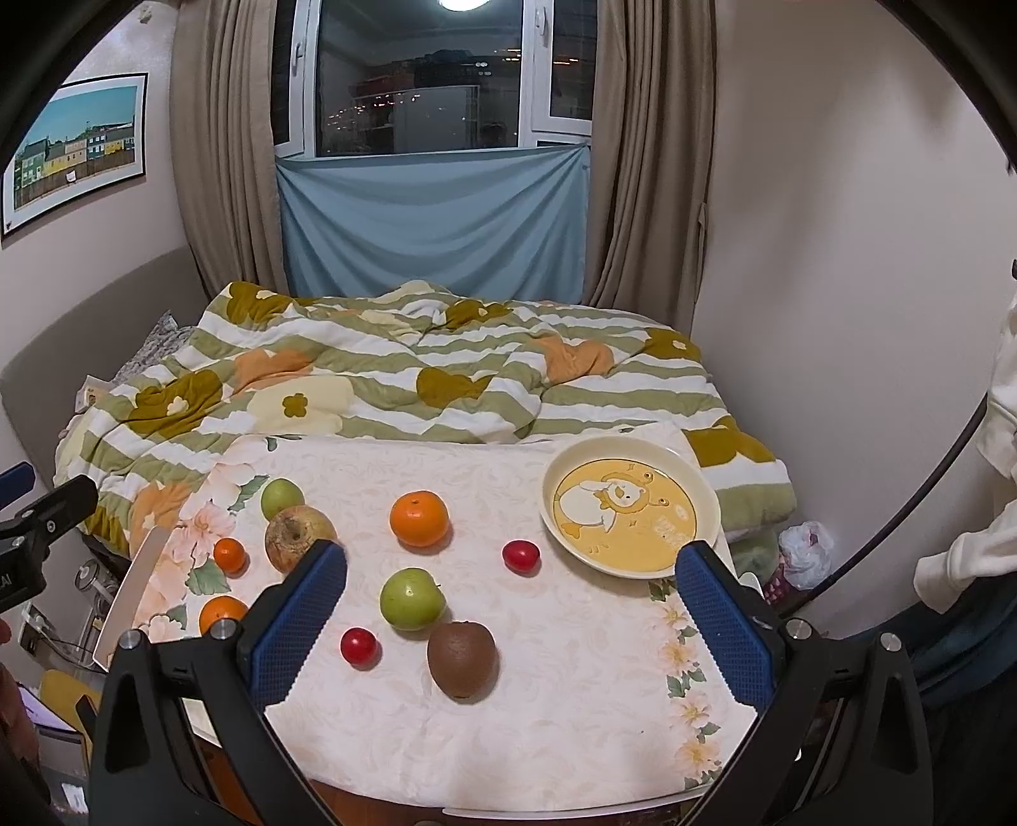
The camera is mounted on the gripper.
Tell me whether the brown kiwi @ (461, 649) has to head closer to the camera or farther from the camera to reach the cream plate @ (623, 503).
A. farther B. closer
A
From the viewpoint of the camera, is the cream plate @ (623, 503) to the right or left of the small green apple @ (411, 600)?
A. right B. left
A
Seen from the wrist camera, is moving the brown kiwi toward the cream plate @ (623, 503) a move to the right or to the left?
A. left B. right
B
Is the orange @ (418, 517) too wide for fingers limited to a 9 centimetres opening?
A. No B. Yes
A
